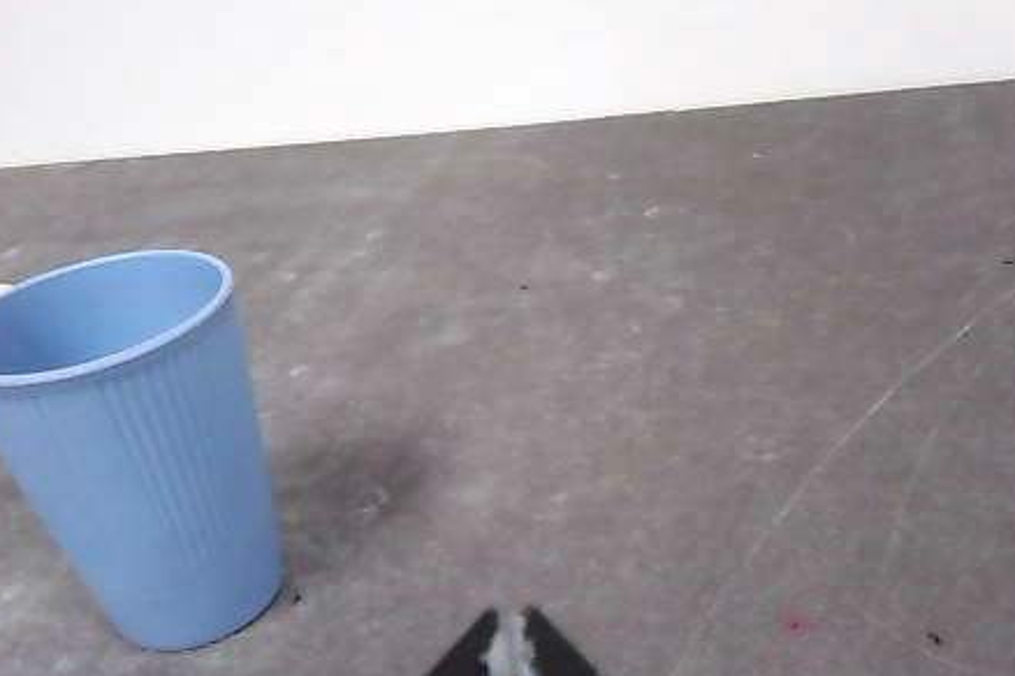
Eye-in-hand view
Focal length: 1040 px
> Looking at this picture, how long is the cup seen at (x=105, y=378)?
116 mm
